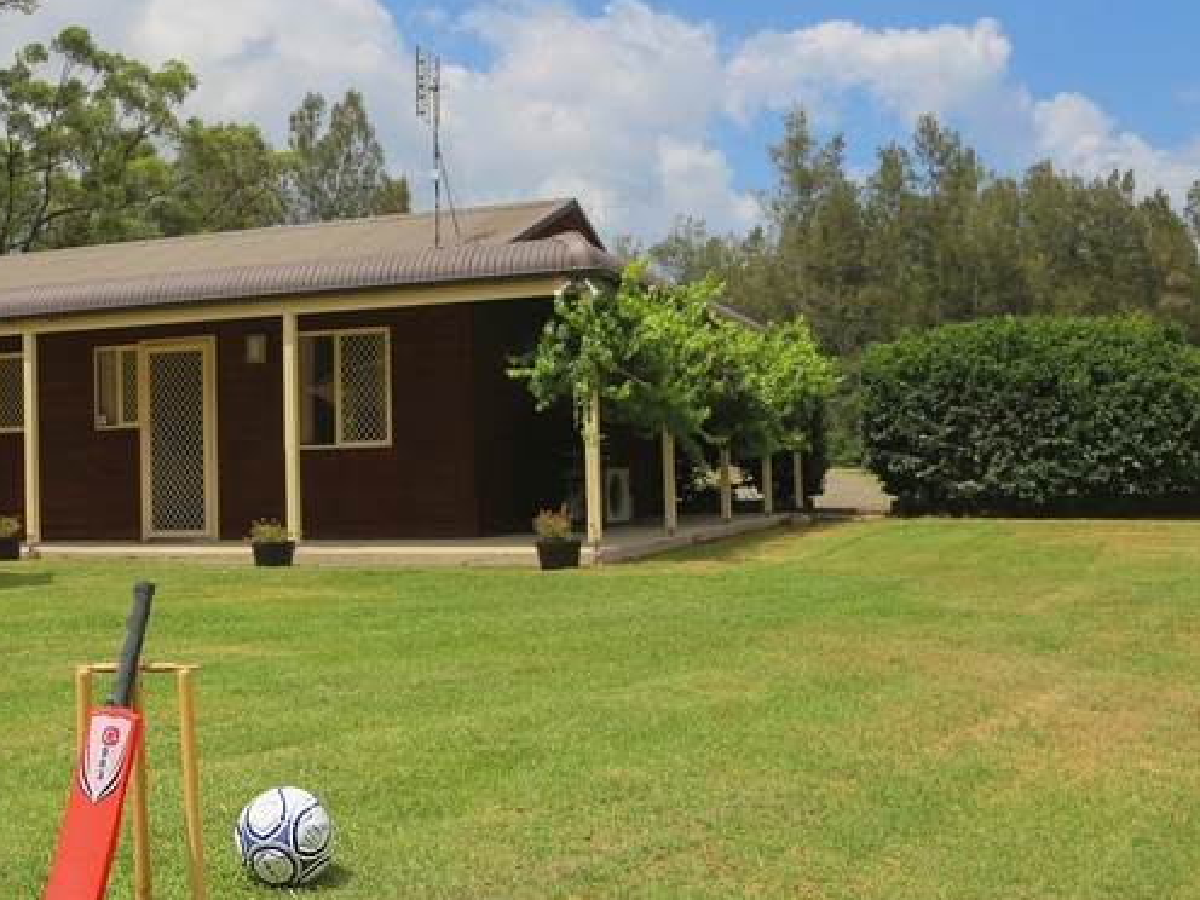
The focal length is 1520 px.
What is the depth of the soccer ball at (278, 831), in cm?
375.0
